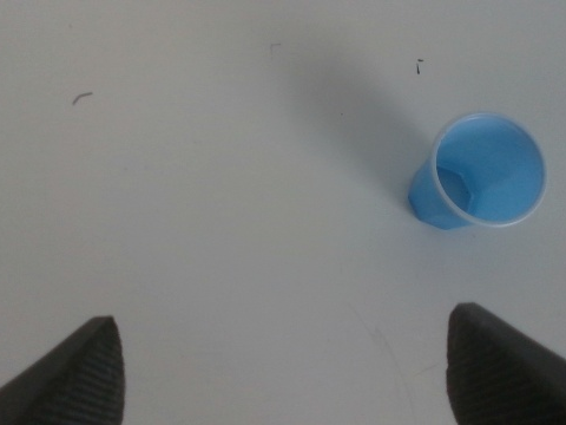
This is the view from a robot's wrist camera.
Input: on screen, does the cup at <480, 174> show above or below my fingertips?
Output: above
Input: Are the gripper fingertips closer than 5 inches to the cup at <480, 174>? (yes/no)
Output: no
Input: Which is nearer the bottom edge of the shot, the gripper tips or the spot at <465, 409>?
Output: the spot at <465, 409>
